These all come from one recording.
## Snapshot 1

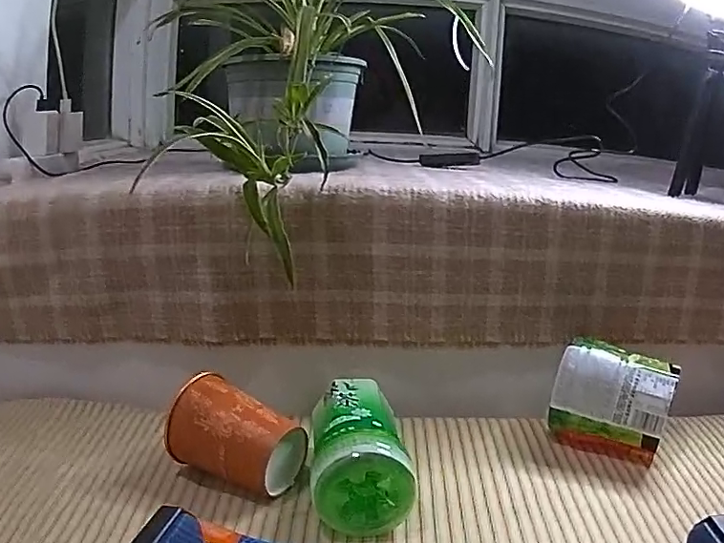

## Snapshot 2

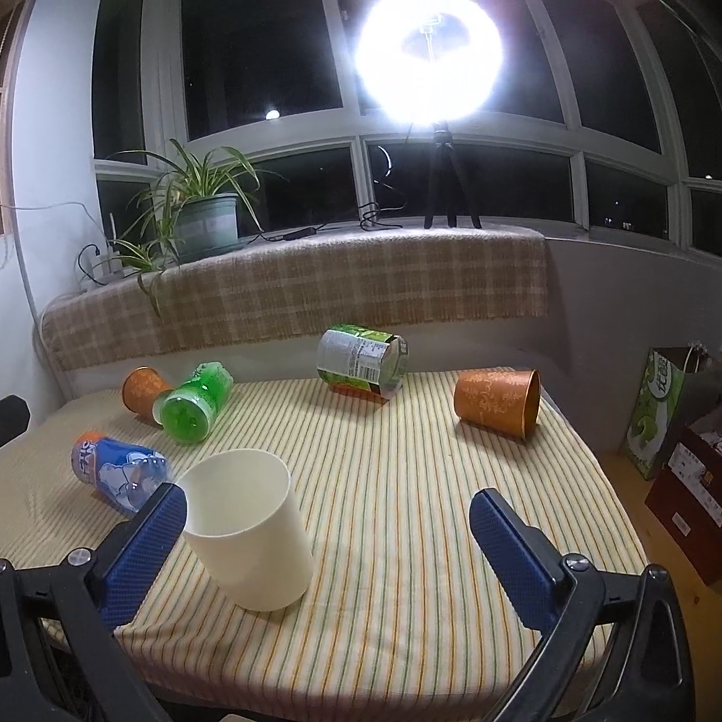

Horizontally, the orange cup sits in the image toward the right.
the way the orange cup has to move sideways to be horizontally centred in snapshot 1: right.
